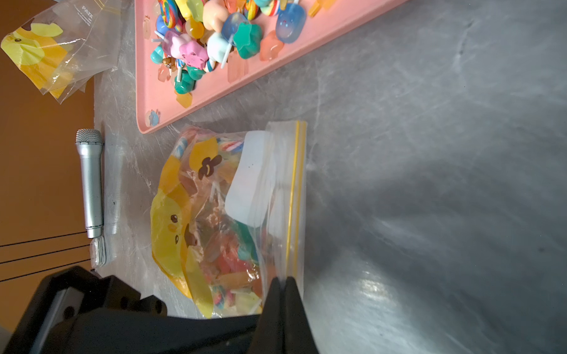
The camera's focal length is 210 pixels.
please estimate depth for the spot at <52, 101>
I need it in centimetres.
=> 54.1 cm.
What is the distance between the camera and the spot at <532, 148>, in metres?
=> 0.079 m.
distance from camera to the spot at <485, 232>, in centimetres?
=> 8.8 cm.
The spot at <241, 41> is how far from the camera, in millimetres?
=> 154 mm.
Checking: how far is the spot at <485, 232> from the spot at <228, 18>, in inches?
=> 8.0 in.
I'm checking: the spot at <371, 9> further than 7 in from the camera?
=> No.
